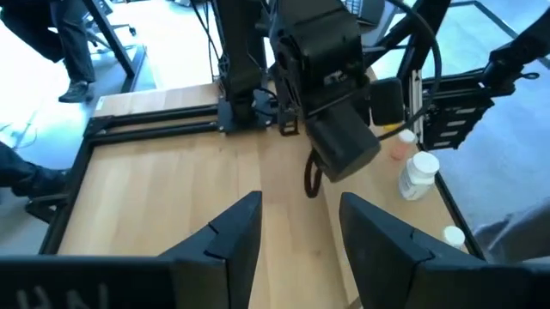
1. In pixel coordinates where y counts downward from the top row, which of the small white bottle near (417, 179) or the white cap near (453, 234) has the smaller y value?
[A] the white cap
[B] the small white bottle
B
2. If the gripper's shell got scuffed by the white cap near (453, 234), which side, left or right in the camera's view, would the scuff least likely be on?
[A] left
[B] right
A
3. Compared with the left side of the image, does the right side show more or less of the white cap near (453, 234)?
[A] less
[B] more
B
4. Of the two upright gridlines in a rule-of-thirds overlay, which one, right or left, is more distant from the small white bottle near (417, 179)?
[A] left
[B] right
A
